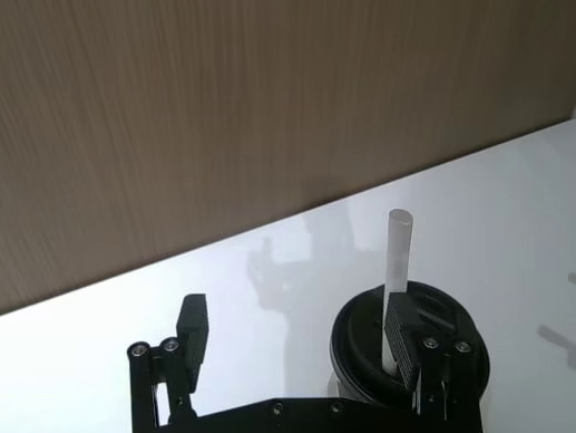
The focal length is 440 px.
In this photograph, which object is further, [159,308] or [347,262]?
[347,262]

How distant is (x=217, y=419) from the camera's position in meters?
0.127

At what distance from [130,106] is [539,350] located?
0.387m

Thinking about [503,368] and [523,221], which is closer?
[503,368]

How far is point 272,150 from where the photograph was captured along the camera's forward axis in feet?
1.434

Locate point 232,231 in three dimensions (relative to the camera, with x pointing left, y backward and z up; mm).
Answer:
(60, -473, -16)

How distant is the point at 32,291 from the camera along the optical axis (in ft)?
1.270

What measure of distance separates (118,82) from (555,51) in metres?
0.566

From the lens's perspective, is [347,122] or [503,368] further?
[347,122]

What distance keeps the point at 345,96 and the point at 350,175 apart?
0.350ft

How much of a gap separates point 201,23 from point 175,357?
266mm

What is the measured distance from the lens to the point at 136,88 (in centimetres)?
33.3

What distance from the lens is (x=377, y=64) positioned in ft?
1.459

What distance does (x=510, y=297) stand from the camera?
0.411 meters

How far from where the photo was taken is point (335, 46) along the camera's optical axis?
1.334ft

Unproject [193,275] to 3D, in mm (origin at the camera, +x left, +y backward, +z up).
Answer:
(92, -424, -57)

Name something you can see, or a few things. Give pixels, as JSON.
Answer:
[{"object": "straw", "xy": [397, 255]}]

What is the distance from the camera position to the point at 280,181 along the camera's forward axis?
1.532ft
